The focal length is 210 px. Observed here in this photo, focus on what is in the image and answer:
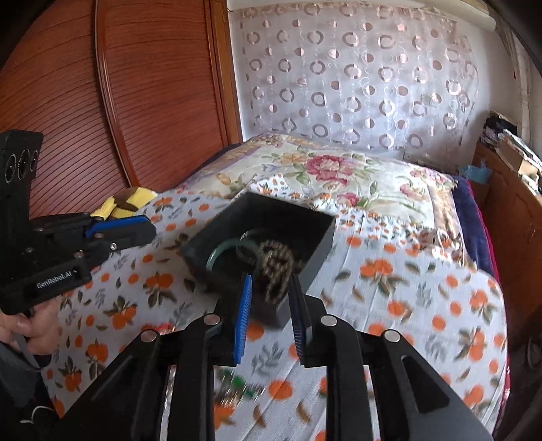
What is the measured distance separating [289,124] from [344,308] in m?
2.102

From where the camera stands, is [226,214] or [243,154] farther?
[243,154]

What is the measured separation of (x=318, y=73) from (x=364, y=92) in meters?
0.447

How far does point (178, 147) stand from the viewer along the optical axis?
3.187 feet

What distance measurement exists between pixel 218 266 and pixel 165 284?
7.9 cm

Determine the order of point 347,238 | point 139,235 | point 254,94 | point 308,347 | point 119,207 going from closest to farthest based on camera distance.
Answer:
point 308,347
point 139,235
point 347,238
point 119,207
point 254,94

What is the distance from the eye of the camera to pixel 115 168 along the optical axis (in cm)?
70.6

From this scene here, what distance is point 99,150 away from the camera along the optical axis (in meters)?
0.600

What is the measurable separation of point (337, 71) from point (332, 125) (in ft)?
1.786

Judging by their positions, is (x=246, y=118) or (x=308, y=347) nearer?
(x=308, y=347)

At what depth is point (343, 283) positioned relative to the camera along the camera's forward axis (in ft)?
0.732

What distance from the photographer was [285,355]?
6.67 inches

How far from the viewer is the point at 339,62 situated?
1.324 meters

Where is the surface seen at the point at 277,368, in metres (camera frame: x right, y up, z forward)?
(0.007, -0.128, 0.160)

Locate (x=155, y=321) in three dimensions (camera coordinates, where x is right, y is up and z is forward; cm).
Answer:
(-13.5, -10.8, 20.1)

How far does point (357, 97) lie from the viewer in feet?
4.849

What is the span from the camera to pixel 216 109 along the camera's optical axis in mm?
1120
